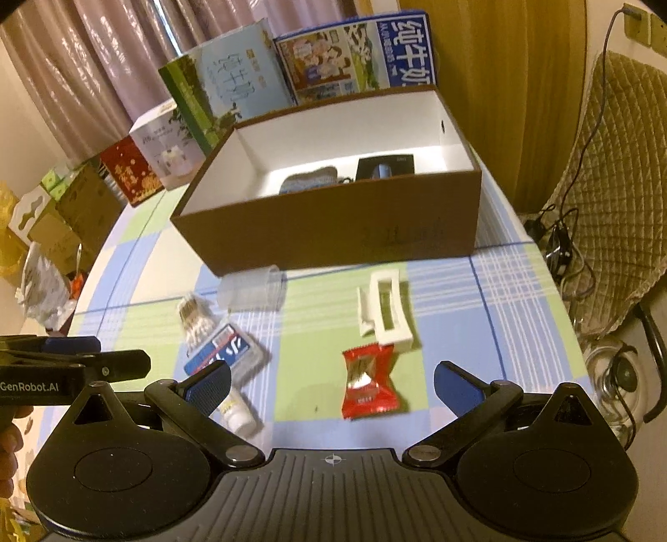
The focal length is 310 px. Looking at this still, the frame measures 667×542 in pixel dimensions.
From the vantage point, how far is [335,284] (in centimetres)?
36.3

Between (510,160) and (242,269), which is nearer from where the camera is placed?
(242,269)

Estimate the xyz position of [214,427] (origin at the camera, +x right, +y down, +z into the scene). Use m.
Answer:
(-0.028, 0.033, 0.066)

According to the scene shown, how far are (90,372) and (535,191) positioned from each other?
107.2cm

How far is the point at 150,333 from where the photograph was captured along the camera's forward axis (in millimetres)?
396

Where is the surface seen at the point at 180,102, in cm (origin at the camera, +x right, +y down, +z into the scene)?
(-28.8, -35.3, 46.3)

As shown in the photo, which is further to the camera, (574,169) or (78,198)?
(78,198)

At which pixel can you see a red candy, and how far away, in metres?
(367,383), 0.254 metres

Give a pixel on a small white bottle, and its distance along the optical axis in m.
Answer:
[237, 412], 0.269 m

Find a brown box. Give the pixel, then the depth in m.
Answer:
[333,225], 0.316 m

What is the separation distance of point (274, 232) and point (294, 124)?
9.57 inches

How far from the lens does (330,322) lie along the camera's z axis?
0.335 m

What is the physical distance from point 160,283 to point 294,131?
13.11 inches

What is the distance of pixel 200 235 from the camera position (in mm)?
344

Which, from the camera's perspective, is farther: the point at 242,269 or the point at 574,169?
the point at 574,169

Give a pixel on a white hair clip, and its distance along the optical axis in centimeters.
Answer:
[385,311], 30.6 centimeters

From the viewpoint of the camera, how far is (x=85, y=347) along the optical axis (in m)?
0.192

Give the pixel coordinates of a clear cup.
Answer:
(254, 287)

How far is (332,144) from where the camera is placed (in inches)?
19.13

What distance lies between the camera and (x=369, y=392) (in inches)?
9.84

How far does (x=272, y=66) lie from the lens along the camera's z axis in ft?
1.433

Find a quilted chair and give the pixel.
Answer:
(616,187)

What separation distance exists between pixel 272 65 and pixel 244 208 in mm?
332
